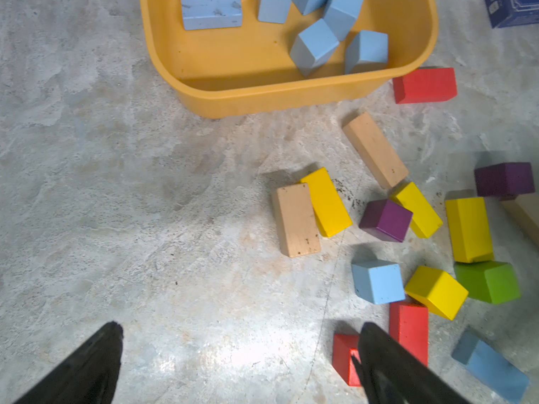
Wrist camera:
how far is the blue building block at (212, 9) off the gripper centerline, left or right (cm)? Left 2.8 cm
Figure out whether the blue cube at (377, 276) lies left or right of the hand. Right
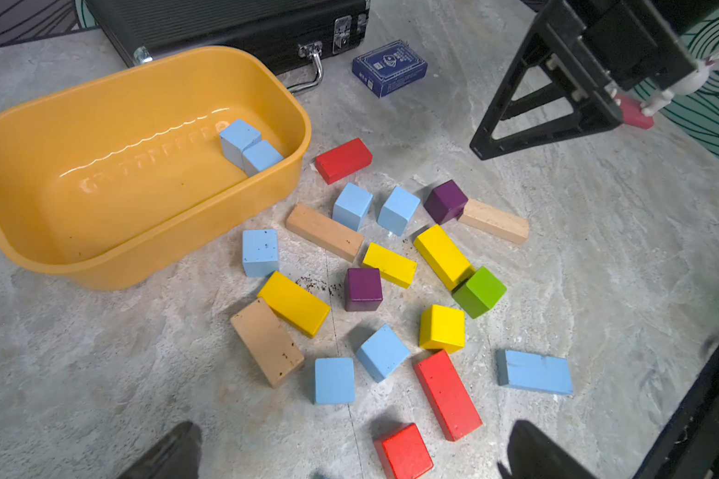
how far is the red cube at (403, 454) off the gripper centerline, left or right (cm)? Right 3.5 cm
Figure out whether the yellow bin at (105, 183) lies left or right of the hand. Left
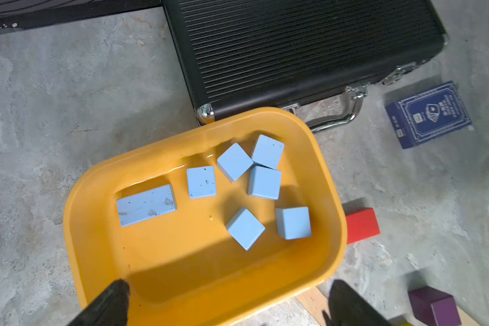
how far is the yellow tray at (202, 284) off the gripper centerline, left or right (cm)? Left 2.9 cm
Figure out whether the blue building block at (293, 218) lies left or right of the hand. Right
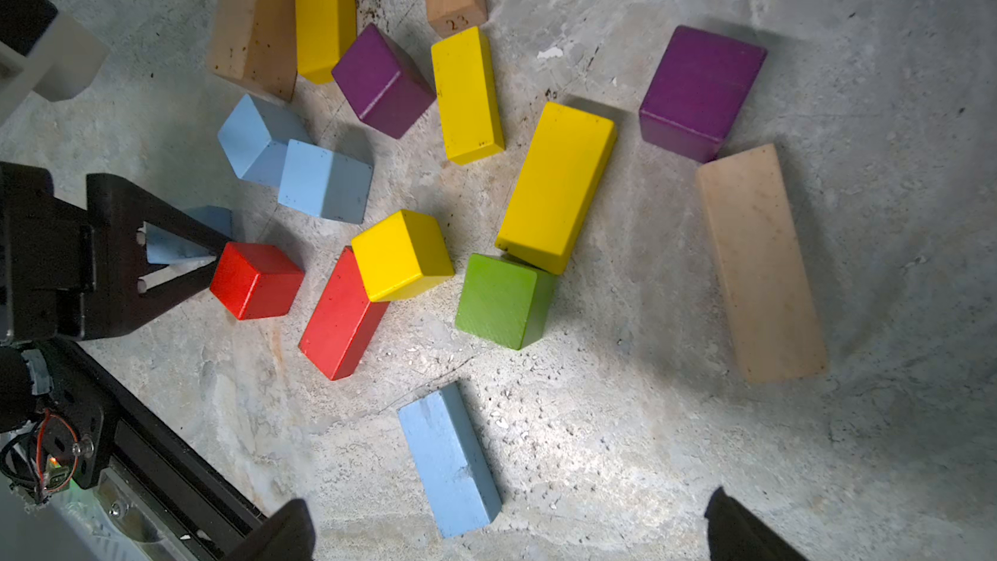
how far is the light blue cube at (464, 501) off the gripper centerline, left or right (cm)? Left 1.7 cm
